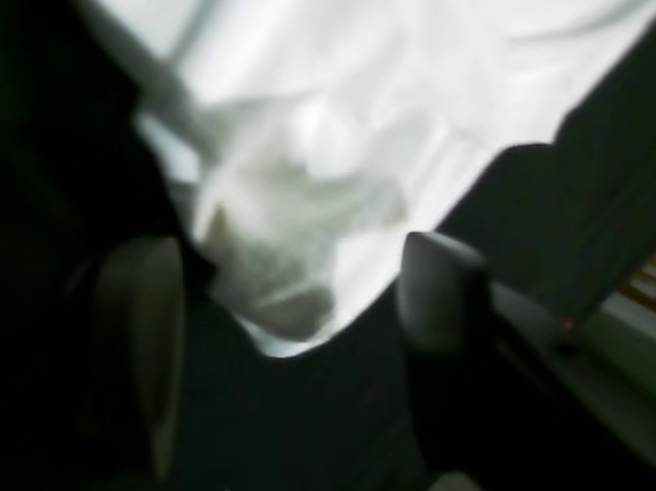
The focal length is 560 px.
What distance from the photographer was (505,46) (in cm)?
21.6

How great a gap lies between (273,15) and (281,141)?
3.3 cm

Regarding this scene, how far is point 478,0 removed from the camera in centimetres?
19.4

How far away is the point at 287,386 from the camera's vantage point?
0.835ft

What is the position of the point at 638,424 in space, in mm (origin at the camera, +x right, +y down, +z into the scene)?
(33, 20, 63)

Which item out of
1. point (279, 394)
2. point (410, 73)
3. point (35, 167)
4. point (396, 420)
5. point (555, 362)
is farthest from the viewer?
point (396, 420)

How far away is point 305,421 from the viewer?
11.00 inches

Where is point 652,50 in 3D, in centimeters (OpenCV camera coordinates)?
(18.4, -11.1, 34.4)

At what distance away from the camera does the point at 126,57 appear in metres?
0.126

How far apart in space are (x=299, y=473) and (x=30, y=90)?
244 millimetres

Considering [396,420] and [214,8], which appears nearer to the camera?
[214,8]

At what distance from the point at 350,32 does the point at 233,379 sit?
0.137 m

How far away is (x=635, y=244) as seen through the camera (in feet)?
1.691

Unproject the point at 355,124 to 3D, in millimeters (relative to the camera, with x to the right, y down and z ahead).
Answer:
(8, -36, 175)

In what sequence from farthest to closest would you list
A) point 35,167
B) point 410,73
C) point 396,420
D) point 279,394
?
1. point 396,420
2. point 279,394
3. point 410,73
4. point 35,167

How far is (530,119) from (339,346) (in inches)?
5.17

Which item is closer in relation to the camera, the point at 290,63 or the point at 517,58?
the point at 290,63

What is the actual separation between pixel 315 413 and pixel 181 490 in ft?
0.254

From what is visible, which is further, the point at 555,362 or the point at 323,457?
the point at 323,457

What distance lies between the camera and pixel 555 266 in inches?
16.22

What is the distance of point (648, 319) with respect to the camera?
5.017ft

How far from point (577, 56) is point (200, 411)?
22.3cm

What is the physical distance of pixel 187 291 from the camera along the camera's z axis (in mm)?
183
